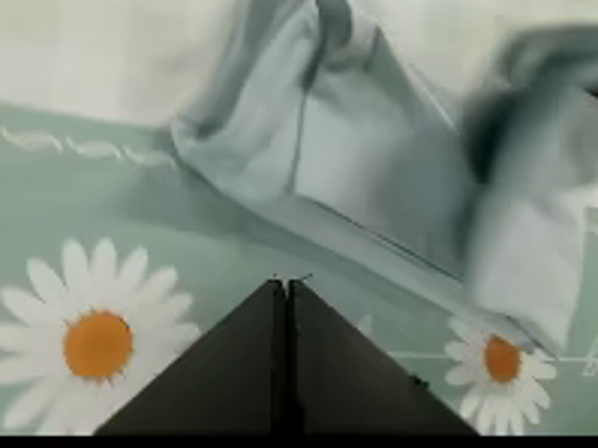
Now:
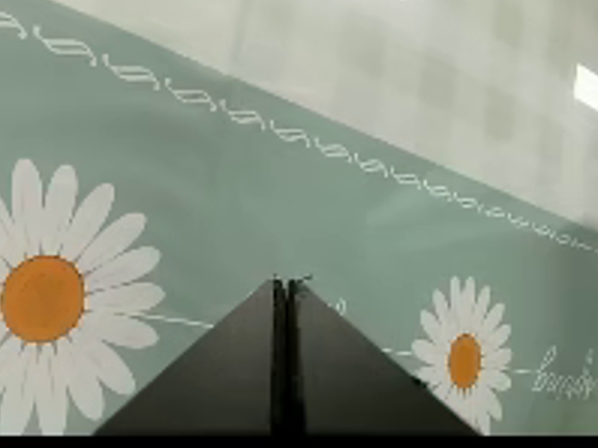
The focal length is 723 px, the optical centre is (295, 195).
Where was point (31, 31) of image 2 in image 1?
[65, 142]
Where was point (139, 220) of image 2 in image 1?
[172, 273]
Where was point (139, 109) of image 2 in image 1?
[160, 184]
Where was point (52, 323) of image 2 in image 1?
[106, 363]
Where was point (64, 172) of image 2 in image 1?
[104, 245]
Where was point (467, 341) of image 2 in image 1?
[502, 337]
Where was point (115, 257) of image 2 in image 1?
[154, 305]
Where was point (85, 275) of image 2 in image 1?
[130, 322]
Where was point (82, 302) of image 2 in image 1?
[130, 344]
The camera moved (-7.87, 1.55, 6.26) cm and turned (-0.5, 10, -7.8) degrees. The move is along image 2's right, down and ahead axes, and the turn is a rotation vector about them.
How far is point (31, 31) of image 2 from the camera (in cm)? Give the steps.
Same point in image 1: (65, 142)
Lens distortion: small
With the camera's turn undone = (65, 142) rotated by (0.5, -10, 7.8) degrees = (-73, 89)
Parallax in x = -73 - 31 = -104 px
Pixels from centre = -73 - 295 = -368 px
Depth = (focal length × move right - pixels from centre × move ahead) / parallax = (723 × (-7.87) - (-368) × 6.26) / (-104) = (-5690.01 - (-2303.68)) / (-104) = -3386.33 / (-104) = 32.6 cm
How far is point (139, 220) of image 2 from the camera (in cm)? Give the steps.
Same point in image 1: (172, 273)
Lens distortion: small
With the camera's turn undone = (172, 273) rotated by (0.5, -10, 7.8) degrees = (28, 243)
Parallax in x = 28 - 139 = -111 px
Pixels from centre = 28 - 295 = -267 px
Depth = (focal length × move right - pixels from centre × move ahead) / parallax = (723 × (-7.87) - (-267) × 6.26) / (-111) = (-5690.01 - (-1671.42)) / (-111) = -4018.59 / (-111) = 36.2 cm
